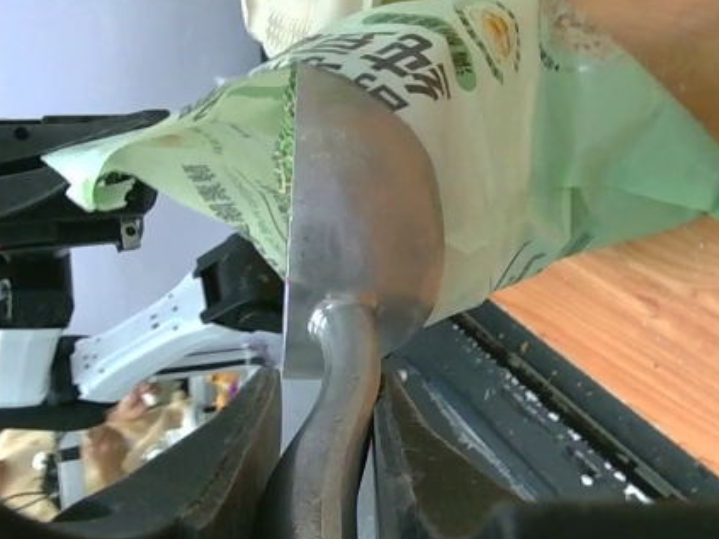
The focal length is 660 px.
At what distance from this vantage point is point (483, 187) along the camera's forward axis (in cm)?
20.2

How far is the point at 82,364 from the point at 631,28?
21.51 inches

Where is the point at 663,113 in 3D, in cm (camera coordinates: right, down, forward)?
(11.3, -5.8, 24.8)

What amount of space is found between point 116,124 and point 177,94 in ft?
1.786

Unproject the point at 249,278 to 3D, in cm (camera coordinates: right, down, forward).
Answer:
(-9.7, 0.8, 58.3)

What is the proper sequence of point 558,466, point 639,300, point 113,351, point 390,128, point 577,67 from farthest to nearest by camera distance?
1. point 113,351
2. point 558,466
3. point 639,300
4. point 577,67
5. point 390,128

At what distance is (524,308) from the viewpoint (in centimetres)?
42.6

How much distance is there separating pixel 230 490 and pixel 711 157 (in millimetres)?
245

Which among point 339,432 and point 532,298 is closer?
point 339,432

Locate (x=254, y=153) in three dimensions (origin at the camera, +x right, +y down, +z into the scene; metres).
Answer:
(-0.029, -0.031, 0.181)

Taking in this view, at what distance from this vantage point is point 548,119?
227 mm

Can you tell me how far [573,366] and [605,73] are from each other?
207mm

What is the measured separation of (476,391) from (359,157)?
36.0 centimetres

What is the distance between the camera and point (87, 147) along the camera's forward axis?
0.327m

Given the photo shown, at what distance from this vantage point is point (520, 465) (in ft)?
1.442

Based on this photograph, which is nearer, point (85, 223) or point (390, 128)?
point (390, 128)

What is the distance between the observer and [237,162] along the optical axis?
0.182 metres

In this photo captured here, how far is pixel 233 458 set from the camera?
0.093 metres

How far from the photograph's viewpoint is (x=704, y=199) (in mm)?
263

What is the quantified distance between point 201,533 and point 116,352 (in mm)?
597

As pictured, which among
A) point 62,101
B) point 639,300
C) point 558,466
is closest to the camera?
point 639,300

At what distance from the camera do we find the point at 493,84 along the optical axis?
0.207m

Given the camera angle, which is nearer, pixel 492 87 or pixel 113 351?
pixel 492 87
